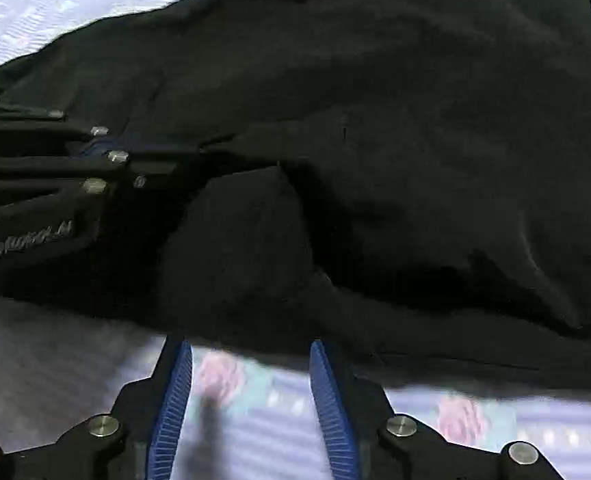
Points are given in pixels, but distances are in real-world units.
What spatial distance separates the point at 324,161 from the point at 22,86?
0.25 m

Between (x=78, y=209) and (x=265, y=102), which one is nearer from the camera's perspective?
(x=78, y=209)

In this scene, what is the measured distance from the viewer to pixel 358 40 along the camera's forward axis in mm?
193

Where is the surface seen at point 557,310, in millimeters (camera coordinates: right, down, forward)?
(86, 23, 118)

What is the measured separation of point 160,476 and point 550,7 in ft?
0.93

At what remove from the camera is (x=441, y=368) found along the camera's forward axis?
12.6 cm

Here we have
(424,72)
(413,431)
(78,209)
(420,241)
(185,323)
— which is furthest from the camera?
(424,72)

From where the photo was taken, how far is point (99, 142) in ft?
0.50

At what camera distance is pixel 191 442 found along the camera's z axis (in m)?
0.13

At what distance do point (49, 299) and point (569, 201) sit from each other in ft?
0.73

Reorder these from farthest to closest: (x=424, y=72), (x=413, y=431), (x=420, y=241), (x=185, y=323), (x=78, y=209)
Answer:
(x=424, y=72) → (x=185, y=323) → (x=420, y=241) → (x=78, y=209) → (x=413, y=431)

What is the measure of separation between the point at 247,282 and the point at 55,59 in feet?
0.81

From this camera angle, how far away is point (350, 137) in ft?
0.54

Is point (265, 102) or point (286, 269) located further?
point (265, 102)

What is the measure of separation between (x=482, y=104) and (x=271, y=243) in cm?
10.7

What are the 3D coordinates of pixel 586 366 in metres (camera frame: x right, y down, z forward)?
(0.097, 0.041, 0.111)

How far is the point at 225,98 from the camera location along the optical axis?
7.59 inches

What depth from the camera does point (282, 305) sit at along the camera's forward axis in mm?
146

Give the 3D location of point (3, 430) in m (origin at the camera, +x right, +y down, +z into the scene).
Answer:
(-0.130, 0.089, 0.143)

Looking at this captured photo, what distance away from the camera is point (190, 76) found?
0.21 m

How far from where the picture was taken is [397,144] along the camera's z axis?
0.16m

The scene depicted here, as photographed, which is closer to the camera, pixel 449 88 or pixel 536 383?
pixel 536 383

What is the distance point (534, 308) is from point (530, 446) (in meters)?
0.06
